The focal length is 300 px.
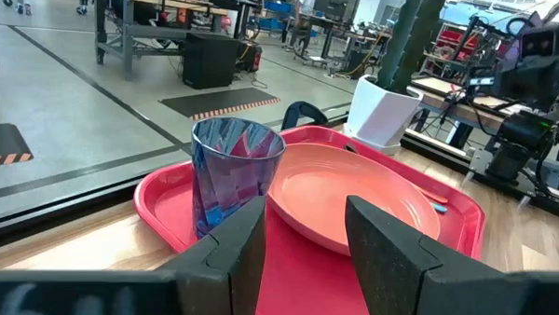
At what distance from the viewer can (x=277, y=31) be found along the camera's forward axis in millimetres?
5257

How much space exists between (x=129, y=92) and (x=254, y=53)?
1.893m

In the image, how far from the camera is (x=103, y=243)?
0.939 ft

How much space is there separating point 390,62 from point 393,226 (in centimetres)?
57.5

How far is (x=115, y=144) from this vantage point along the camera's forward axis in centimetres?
203.0

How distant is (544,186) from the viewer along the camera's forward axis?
620 mm

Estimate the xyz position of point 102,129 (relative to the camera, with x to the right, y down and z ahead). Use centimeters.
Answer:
(-127.8, -20.5, 217.1)

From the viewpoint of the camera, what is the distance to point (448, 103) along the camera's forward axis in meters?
1.431

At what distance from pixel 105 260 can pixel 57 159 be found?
6.177 ft

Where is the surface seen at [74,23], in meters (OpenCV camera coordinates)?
(-2.926, -1.913, 4.307)

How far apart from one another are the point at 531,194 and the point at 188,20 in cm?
368.2

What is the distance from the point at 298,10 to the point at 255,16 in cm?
77.5

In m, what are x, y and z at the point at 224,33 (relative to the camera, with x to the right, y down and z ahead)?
(-0.738, -1.683, 4.082)

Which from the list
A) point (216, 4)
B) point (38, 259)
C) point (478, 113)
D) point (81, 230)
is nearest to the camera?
point (38, 259)

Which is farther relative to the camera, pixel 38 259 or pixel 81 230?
pixel 81 230

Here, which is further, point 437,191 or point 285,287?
point 437,191

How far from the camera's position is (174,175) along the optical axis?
1.253ft

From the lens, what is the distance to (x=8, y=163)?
1.635 m

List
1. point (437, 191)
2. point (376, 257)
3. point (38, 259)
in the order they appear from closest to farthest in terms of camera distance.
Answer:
point (376, 257), point (38, 259), point (437, 191)

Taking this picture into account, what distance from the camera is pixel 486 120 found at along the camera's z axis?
1343 millimetres

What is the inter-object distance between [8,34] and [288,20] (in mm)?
3779

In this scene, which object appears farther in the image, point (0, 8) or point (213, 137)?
point (0, 8)

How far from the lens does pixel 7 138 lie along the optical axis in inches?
72.11
